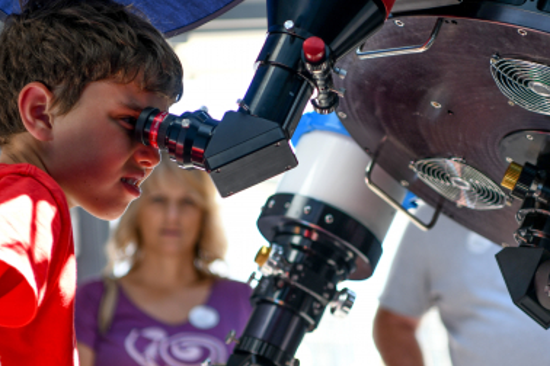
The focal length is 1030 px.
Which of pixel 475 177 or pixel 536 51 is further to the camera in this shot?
pixel 475 177

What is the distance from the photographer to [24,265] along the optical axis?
1018 millimetres

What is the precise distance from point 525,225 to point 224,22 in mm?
2320

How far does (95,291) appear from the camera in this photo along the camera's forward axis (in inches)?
98.4

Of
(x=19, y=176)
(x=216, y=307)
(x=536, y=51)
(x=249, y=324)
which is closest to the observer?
(x=536, y=51)

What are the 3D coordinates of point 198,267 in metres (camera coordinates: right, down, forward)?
(-0.19, 0.21, 2.62)

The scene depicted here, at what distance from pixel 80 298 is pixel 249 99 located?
167 centimetres

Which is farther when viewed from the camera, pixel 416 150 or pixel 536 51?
pixel 416 150

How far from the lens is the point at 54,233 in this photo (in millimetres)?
1090

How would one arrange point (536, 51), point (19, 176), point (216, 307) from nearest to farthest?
point (536, 51), point (19, 176), point (216, 307)

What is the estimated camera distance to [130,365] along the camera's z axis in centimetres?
240

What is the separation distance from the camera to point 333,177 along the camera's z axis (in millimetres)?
1471

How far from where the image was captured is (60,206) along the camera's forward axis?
1.12 meters

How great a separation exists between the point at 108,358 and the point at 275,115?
5.31ft

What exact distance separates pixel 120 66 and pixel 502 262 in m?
0.51

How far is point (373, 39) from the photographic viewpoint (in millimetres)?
1088

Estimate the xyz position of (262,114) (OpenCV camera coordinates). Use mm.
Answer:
(-11, -60, 901)

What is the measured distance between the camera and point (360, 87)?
3.88ft

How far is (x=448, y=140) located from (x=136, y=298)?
146 centimetres

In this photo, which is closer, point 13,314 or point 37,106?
point 13,314

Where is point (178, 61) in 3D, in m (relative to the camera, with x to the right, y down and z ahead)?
(-0.12, -0.16, 1.33)

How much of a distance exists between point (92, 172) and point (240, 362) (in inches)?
12.7

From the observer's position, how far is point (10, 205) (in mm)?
1058
